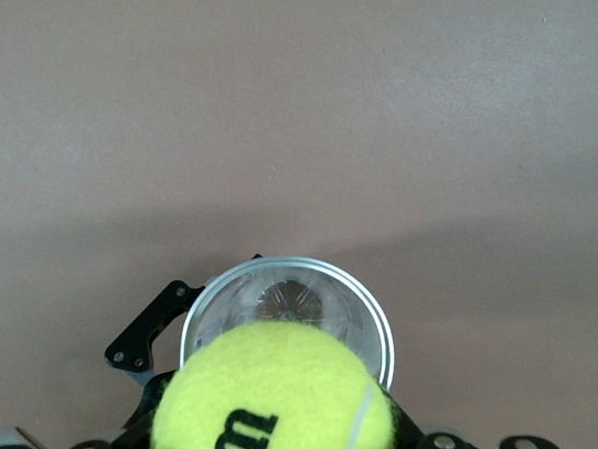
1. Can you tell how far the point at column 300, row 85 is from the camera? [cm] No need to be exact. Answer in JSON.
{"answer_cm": 33}
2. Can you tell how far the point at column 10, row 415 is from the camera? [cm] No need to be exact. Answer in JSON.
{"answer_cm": 39}
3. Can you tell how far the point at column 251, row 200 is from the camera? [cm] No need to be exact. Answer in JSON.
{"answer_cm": 35}
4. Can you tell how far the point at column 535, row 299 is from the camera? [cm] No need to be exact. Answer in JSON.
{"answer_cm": 35}
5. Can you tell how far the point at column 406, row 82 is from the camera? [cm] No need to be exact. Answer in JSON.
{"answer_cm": 33}
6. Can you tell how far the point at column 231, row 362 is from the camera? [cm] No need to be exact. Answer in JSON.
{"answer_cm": 11}
